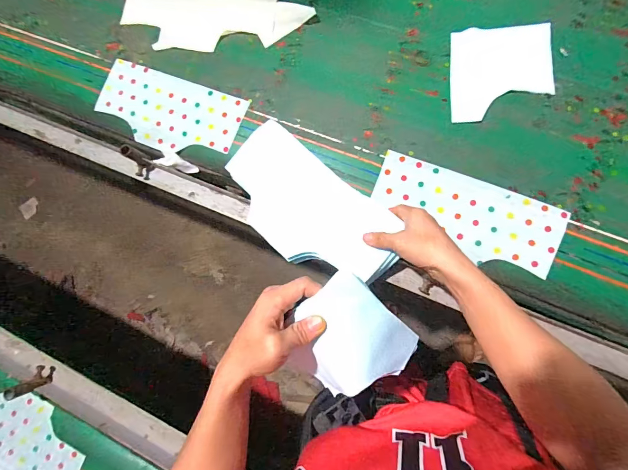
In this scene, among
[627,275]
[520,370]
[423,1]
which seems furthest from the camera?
[423,1]

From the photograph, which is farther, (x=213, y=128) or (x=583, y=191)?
(x=213, y=128)

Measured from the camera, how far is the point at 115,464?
55.5 cm

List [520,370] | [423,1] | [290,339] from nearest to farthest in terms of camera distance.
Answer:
[290,339] < [520,370] < [423,1]

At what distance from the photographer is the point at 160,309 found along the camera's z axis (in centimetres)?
149.3

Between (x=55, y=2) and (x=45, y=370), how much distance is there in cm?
74.9

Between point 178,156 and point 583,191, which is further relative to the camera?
point 178,156

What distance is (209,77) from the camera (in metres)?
0.607

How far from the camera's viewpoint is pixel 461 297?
388mm

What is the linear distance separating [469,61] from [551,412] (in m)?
0.503

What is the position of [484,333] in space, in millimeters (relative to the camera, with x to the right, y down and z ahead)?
(192, 111, 373)

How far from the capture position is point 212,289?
1538 millimetres

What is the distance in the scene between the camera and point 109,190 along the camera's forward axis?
1556 mm

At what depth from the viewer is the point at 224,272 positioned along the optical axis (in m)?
1.484

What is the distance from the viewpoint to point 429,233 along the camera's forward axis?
412 millimetres

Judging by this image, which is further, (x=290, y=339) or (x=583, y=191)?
(x=583, y=191)

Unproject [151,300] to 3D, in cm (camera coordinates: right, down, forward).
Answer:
(-75.1, 30.3, 152.7)

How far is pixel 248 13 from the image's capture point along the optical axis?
601 mm

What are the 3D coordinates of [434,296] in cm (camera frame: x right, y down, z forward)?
(18.9, 9.7, 51.8)

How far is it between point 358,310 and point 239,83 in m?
0.477

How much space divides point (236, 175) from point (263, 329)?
31.9 centimetres

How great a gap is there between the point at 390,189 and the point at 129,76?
538 millimetres

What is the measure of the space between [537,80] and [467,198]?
21.6cm
